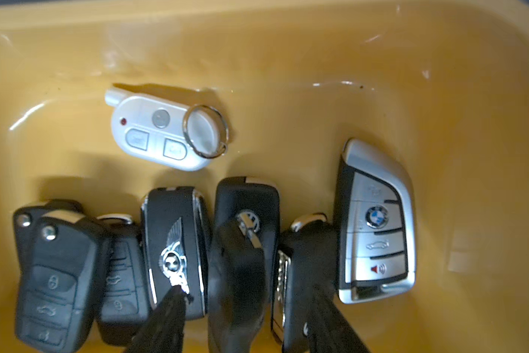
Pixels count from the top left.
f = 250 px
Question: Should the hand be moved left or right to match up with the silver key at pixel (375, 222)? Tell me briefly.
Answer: For the silver key at pixel (375, 222), it's right.

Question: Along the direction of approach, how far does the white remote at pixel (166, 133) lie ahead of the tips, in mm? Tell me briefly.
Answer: Roughly 48 mm ahead of the tips.

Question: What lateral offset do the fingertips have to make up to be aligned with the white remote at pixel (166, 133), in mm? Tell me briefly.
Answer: Approximately 43 mm to the left.

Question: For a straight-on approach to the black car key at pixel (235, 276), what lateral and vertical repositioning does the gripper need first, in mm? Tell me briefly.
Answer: Just 7 mm to the left and 12 mm up.

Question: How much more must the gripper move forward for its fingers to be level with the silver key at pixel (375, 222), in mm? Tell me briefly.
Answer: 30 mm more.

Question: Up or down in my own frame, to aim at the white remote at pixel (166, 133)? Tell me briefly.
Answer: The gripper should go up.

